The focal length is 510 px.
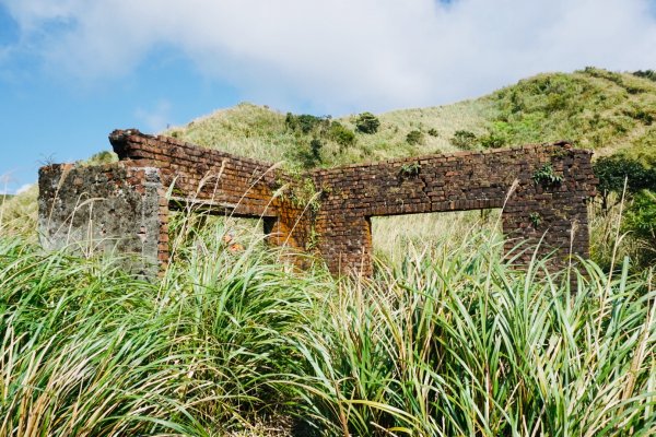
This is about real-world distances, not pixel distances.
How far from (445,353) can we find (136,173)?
12.9 feet

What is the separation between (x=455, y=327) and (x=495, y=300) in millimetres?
220

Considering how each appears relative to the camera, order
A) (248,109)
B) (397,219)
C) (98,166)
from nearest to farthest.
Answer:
(98,166) < (397,219) < (248,109)

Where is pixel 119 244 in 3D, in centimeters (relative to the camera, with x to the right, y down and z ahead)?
(-207, 26, 509)

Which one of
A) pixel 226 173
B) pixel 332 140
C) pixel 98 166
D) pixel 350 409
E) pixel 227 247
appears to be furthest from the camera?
pixel 332 140

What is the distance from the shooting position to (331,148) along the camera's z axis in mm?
22312

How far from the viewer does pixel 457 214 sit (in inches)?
495

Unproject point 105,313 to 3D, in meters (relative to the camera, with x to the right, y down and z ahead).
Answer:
(-1.08, 0.46, 2.48)

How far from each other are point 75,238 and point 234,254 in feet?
8.52

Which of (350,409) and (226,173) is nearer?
(350,409)

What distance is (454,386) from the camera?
2.02 m

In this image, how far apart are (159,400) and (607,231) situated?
714 cm

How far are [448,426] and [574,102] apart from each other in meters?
34.0

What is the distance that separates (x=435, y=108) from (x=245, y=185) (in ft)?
112

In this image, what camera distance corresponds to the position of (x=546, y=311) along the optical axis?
189 cm

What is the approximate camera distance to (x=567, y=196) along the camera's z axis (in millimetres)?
7109

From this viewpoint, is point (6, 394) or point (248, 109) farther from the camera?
point (248, 109)

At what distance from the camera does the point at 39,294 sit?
2357 millimetres

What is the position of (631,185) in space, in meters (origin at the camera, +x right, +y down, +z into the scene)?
(9.20, -1.01, 15.53)

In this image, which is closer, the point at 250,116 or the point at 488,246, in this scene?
the point at 488,246

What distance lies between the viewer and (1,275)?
227 cm

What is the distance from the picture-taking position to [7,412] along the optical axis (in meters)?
1.74

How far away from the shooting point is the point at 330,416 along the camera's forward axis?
89.5 inches
